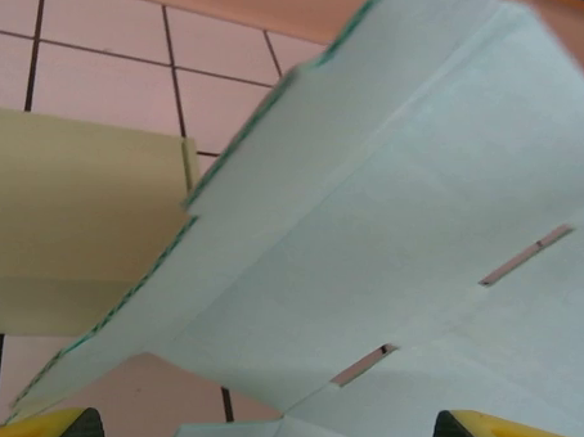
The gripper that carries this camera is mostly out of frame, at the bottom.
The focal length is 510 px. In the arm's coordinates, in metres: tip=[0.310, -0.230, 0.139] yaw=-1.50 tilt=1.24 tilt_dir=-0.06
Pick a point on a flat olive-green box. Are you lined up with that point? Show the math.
Flat olive-green box: at (7, 220)
Spot straight below the gripper: below the image
Offset right in the image ≈ -0.081 m
Offset up in the image ≈ 0.113 m
Image right, in the arm's axes = (cos(yaw), sin(yaw)) = (cos(-1.50), sin(-1.50)) = (0.071, -0.997)
Image up, in the arm's axes = (-sin(yaw), cos(yaw)) = (0.997, 0.071)
Move = offset right × image right + offset up × image up = -0.081 × (0.071, -0.997) + 0.113 × (0.997, 0.071) = (0.107, 0.089) m
Goal = tip + move = (0.310, -0.230) + (0.107, 0.089) = (0.417, -0.141) m
Distance to move = √(0.107² + 0.089²) = 0.139 m
Lined up (within 0.02 m)? 0.139 ≥ 0.02, so no
